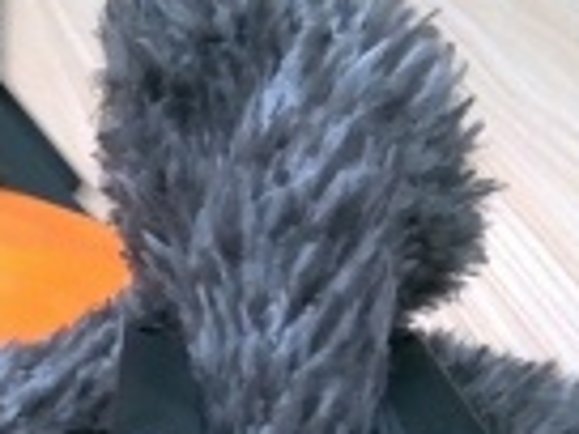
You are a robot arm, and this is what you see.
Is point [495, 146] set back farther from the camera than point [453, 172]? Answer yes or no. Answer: Yes
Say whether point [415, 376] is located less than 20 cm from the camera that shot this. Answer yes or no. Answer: Yes
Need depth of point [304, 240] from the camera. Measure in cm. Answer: About 8.5 cm
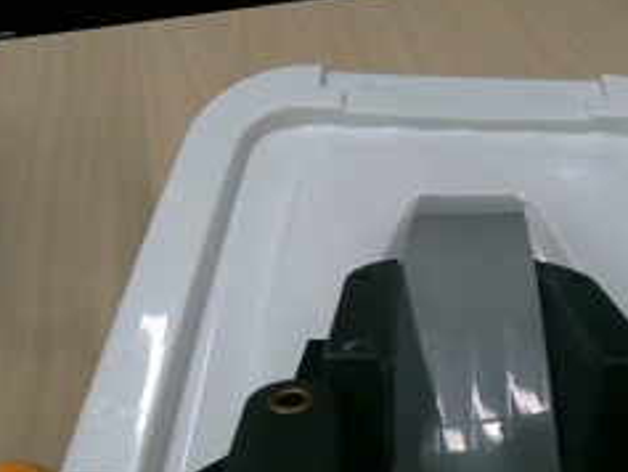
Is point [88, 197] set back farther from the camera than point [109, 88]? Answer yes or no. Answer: No
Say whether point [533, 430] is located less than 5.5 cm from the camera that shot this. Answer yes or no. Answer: No
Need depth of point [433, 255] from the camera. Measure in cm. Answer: About 9.5 cm
